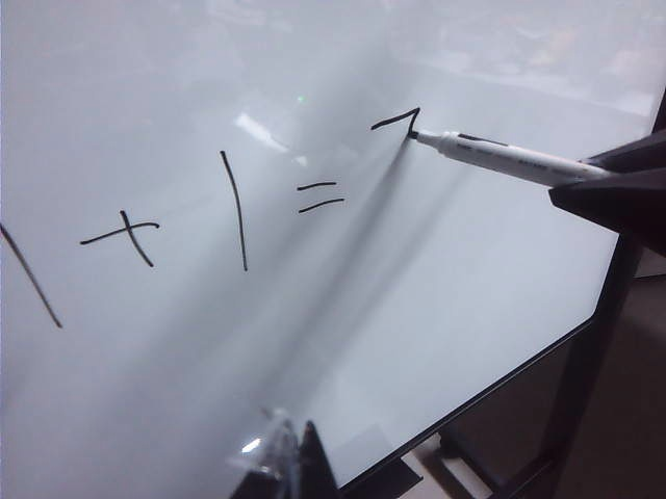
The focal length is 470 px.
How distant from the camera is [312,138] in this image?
0.822ft

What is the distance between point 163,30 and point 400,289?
23.2 cm

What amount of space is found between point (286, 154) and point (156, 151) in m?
0.065

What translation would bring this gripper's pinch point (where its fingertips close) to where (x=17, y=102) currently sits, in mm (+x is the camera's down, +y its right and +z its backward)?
(-93, -110, -79)

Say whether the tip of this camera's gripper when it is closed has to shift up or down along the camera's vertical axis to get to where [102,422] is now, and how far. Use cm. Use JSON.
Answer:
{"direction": "down", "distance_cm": 5.6}

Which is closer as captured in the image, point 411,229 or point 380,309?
point 411,229

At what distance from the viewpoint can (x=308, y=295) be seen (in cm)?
30.3

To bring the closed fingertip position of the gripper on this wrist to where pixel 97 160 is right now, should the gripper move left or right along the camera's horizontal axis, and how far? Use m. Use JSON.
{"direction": "left", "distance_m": 0.093}

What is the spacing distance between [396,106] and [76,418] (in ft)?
0.797

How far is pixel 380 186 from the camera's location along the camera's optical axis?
29.2 cm

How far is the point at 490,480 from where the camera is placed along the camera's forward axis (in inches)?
40.95

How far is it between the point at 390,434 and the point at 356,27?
35.8 cm

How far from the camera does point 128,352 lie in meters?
0.249

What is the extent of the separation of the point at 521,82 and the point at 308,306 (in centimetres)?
20.7

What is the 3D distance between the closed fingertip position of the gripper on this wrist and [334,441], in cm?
32.9

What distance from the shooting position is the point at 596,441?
3.862 ft

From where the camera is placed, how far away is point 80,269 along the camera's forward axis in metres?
0.215

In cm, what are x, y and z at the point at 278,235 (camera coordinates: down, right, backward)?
(-0.9, -3.6, -26.7)

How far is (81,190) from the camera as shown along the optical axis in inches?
7.88

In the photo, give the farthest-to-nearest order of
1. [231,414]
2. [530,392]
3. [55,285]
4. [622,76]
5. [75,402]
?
[530,392] > [622,76] > [231,414] > [75,402] > [55,285]

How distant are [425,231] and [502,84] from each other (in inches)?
4.26

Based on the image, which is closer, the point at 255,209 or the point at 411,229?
the point at 255,209

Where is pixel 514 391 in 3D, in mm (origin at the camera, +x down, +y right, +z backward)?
(385, 472, -1297)

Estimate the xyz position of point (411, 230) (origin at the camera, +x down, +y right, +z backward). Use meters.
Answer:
(-0.014, 0.049, -0.328)

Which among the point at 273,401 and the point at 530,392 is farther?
the point at 530,392

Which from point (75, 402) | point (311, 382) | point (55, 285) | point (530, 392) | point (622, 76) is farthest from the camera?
point (530, 392)

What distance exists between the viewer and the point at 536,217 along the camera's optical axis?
41.0 cm
